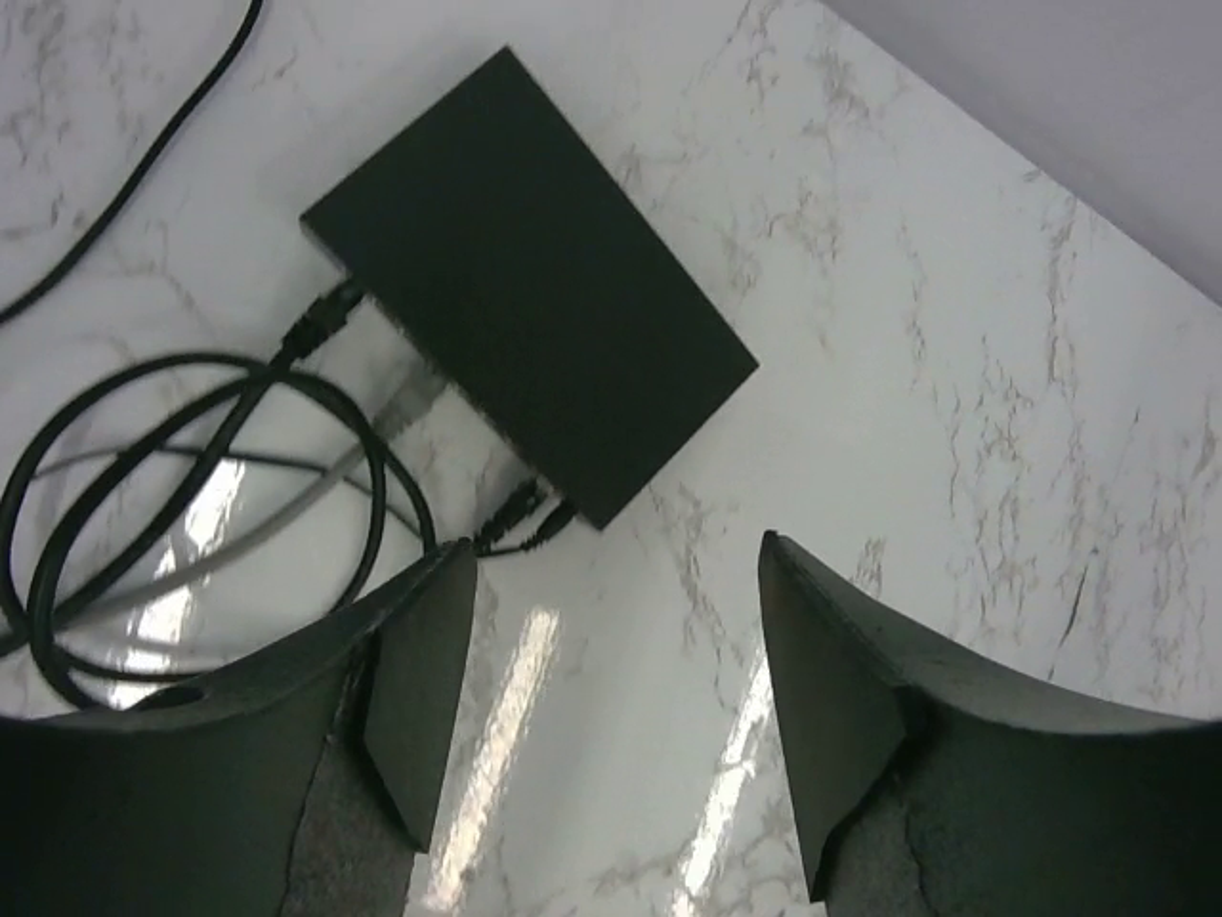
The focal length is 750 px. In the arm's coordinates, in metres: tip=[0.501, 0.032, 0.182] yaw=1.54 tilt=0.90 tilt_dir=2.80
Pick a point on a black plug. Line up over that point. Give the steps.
Black plug: pixel (512, 509)
Where the gripper would land: (470, 495)
Error right in the picture ~ 0.014 m
Error up in the picture ~ -0.005 m
Picture right, in the arm's axes = (cos(yaw), sin(yaw)) = (cos(1.54), sin(1.54)) = (0.031, 1.000)
Picture up, in the arm's axes = (-sin(yaw), cos(yaw)) = (-1.000, 0.031)
Move = error right * picture right + error up * picture up = 0.014 * (0.031, 1.000) + (-0.005) * (-1.000, 0.031) = (0.005, 0.014) m
Target = tip + move = (0.501, 0.032) + (0.005, 0.014) = (0.506, 0.046) m
Length of the move = sqrt(0.005**2 + 0.014**2) = 0.015 m
Lined up already (within 0.02 m)? 0.015 < 0.02, so yes
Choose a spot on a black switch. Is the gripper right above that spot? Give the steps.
Black switch: pixel (526, 277)
Where the gripper would land: (470, 495)
Error right in the picture ~ 0.016 m
Error up in the picture ~ 0.083 m
Picture right, in the arm's axes = (cos(yaw), sin(yaw)) = (cos(1.54), sin(1.54)) = (0.031, 1.000)
Picture up, in the arm's axes = (-sin(yaw), cos(yaw)) = (-1.000, 0.031)
Move = error right * picture right + error up * picture up = 0.016 * (0.031, 1.000) + 0.083 * (-1.000, 0.031) = (-0.083, 0.019) m
Target = tip + move = (0.501, 0.032) + (-0.083, 0.019) = (0.418, 0.051) m
Length of the move = sqrt((-0.083)**2 + 0.019**2) = 0.085 m
Lined up (within 0.02 m)? 0.085 >= 0.02, so no
